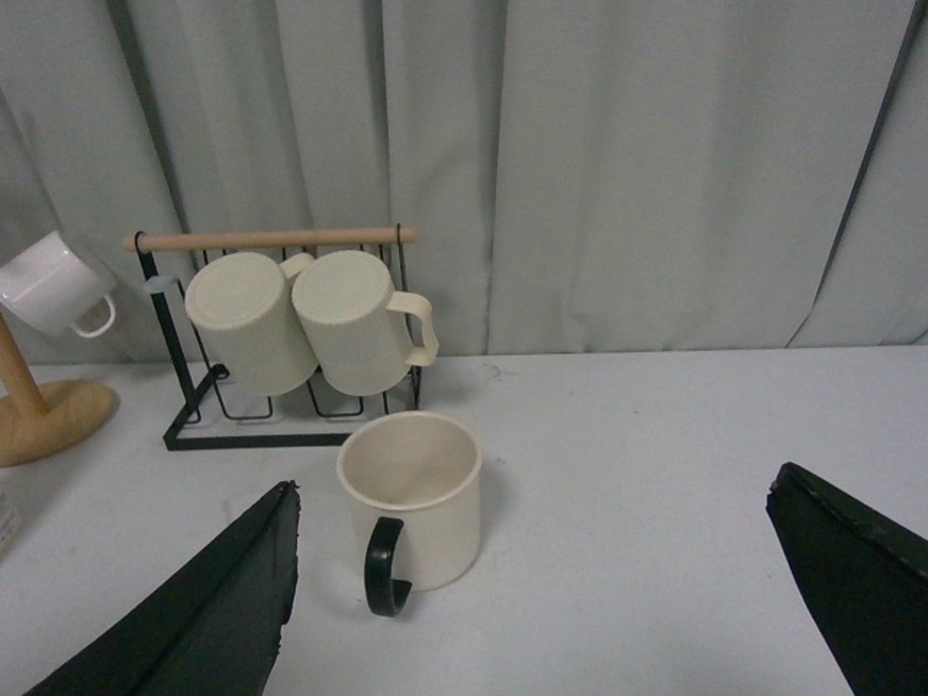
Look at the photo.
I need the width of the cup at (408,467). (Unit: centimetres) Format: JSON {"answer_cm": 8.2}
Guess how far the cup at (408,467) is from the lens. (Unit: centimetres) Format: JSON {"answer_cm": 44.2}
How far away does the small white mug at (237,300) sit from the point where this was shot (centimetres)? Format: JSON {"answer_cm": 42.2}
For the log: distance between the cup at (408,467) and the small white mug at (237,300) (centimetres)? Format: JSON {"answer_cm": 17.8}
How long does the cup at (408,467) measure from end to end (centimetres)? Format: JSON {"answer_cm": 11.9}
